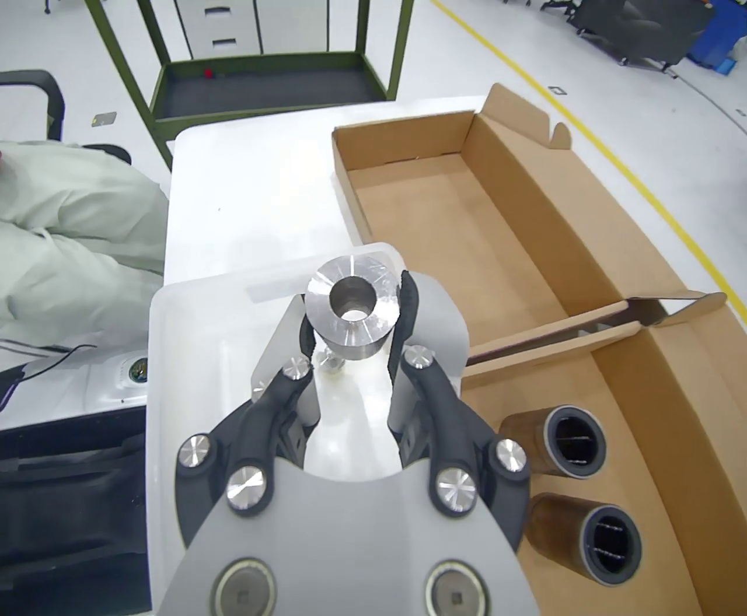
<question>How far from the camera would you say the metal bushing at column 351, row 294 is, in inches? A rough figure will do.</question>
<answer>5</answer>
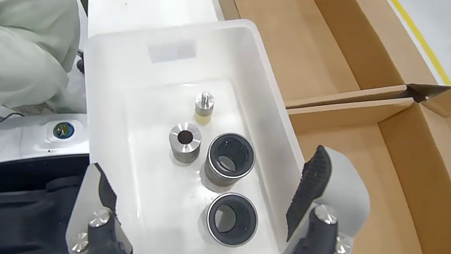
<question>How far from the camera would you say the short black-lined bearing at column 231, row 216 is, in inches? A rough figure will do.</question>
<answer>9</answer>
